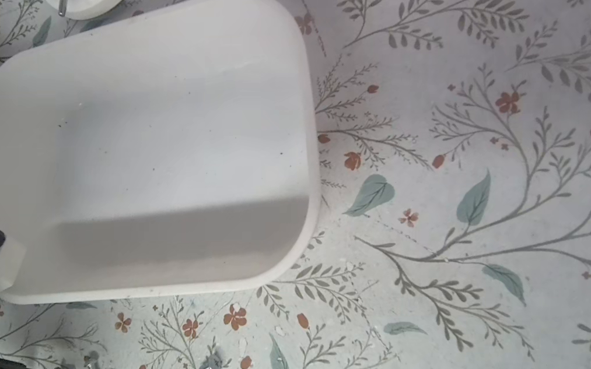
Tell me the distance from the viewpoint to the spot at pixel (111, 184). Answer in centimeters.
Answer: 30.5
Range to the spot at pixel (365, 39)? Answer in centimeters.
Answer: 27.8
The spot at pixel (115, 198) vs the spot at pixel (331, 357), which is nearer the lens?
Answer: spot at pixel (331, 357)
